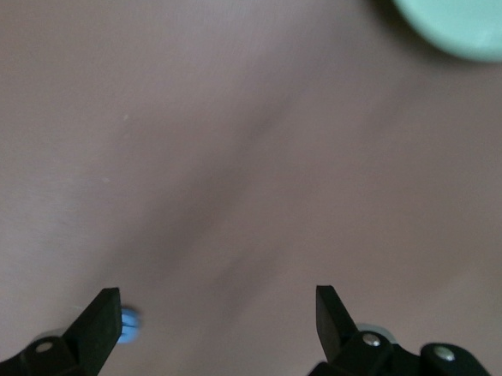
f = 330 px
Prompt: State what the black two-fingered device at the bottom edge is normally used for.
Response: Grasping and holding objects

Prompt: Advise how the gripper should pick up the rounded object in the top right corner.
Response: Center the gripper over its rim first, then close the fingers gently on the edge and lift it level.

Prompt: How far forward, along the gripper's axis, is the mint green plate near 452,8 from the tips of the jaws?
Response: 9.6 cm

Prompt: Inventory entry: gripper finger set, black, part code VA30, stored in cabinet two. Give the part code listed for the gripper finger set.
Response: The part code is VA30.

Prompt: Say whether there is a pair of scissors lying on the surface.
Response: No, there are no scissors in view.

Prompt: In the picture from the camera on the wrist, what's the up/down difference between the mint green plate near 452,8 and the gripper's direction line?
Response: Up: 17.0 cm

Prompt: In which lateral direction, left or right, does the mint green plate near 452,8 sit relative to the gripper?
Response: Right

